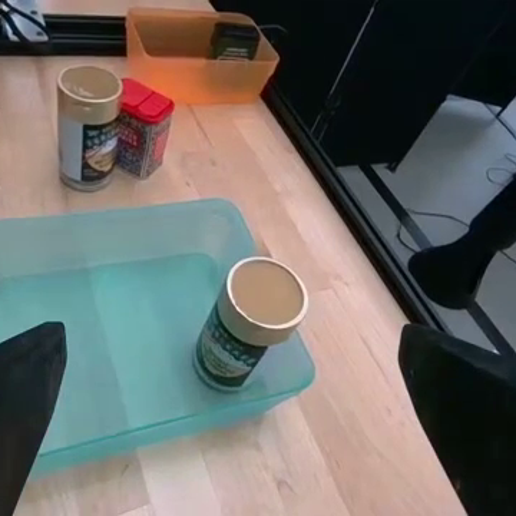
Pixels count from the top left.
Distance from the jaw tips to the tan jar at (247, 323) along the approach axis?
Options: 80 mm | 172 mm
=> 172 mm
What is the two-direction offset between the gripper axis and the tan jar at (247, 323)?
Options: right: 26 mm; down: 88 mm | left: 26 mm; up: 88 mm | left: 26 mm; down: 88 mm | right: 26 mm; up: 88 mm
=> right: 26 mm; down: 88 mm
